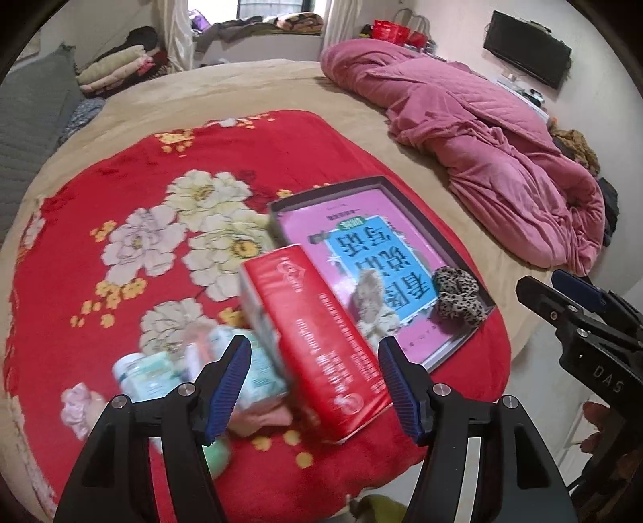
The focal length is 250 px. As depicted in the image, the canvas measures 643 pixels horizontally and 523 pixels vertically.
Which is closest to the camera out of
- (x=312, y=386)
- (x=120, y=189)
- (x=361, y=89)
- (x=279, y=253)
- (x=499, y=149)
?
(x=312, y=386)

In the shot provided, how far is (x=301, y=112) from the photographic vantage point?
594 mm

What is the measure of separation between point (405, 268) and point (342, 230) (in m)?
0.112

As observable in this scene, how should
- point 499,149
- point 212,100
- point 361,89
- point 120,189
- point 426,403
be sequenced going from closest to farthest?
point 426,403 < point 120,189 < point 499,149 < point 212,100 < point 361,89

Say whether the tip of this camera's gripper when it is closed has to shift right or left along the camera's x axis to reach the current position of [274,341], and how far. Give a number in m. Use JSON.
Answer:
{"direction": "left", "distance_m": 0.035}

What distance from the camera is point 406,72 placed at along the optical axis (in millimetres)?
624

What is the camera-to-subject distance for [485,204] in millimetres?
419

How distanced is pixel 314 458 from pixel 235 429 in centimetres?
8.2

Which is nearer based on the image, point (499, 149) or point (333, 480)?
point (333, 480)

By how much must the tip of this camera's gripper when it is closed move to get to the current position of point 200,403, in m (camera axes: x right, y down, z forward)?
(-0.040, 0.009, -0.060)

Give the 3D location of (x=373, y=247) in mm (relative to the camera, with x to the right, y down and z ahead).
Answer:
(85, -42, 365)

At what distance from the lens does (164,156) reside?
0.425 meters

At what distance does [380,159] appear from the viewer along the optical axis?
1.759ft

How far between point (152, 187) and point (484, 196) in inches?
26.52

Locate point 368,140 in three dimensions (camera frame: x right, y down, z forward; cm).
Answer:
(13.7, -36.3, 58.8)

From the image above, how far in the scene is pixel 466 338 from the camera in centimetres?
27.0

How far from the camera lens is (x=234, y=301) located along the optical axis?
11.37 inches

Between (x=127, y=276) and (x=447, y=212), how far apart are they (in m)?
0.590

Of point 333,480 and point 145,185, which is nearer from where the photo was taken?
point 333,480

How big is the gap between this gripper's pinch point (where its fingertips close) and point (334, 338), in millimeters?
75

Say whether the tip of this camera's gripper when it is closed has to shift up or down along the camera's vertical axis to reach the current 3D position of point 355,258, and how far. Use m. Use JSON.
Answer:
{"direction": "up", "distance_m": 0.059}

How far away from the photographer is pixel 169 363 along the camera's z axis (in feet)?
0.652

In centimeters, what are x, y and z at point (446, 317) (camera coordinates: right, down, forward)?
(18.3, 5.9, 31.4)

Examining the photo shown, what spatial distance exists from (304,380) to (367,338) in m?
0.094

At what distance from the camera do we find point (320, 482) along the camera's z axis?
18.3 cm

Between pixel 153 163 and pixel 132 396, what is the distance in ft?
1.534
